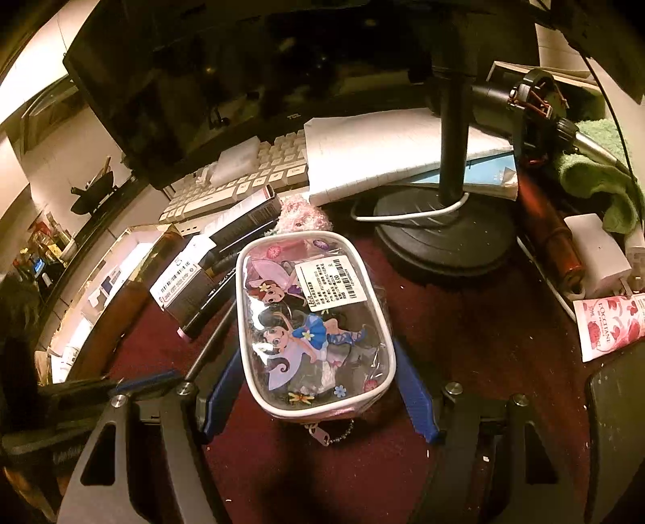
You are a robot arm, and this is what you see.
From where this photo was taken, how far away is the spot at 304,402, in meters? Format: JSON
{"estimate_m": 0.089}
Range to the spot at 283,184, in meters? Format: JSON
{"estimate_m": 0.263}
Report the depth value at the spot at 500,330. Use meters. Format: JSON
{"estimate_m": 0.107}
camera to the spot at 201,246 longer than camera to the spot at 425,193? Format: JSON
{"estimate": true}
Check which of the spot at 129,139 and the spot at 383,254 is farther from the camera. Format: JSON
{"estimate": "spot at 129,139"}
